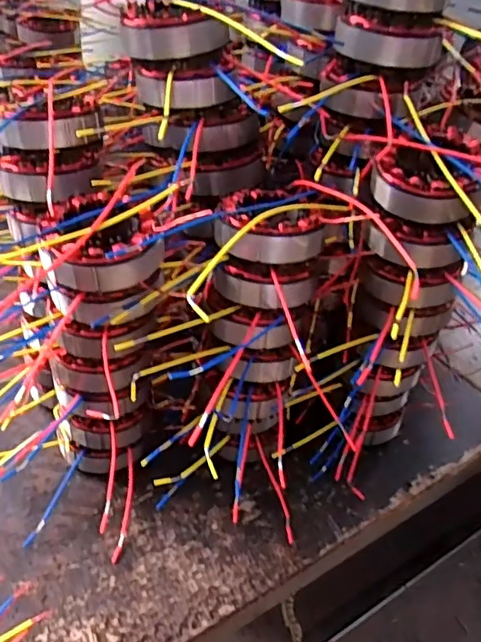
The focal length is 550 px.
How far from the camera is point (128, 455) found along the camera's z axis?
1.692ft

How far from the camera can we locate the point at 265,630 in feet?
3.078

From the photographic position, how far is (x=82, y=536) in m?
0.483

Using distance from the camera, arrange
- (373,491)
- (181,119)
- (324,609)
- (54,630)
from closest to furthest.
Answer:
(54,630) → (181,119) → (373,491) → (324,609)

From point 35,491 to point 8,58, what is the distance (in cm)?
49.8

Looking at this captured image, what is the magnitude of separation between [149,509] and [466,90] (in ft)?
1.734

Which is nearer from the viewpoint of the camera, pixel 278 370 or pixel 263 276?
pixel 263 276

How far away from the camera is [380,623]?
950mm

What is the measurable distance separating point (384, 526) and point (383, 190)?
0.311 metres

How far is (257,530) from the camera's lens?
0.495 meters

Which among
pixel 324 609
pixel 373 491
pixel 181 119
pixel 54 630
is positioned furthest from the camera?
pixel 324 609

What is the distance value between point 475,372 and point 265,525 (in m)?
0.348

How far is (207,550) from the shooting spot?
1.567ft

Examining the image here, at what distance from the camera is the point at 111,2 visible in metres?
0.473

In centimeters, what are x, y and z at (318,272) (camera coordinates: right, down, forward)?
(7.9, -4.9, 56.4)

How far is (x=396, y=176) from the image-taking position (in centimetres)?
42.2

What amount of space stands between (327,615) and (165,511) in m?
0.511

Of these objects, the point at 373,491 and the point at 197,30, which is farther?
the point at 373,491

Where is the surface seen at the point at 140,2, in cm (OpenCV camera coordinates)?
(-8.3, -26.2, 47.3)

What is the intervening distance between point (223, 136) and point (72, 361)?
233 mm

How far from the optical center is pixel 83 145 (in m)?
0.465

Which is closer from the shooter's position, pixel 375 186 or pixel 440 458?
pixel 375 186

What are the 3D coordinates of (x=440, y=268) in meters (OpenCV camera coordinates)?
(0.163, -0.042, 0.453)
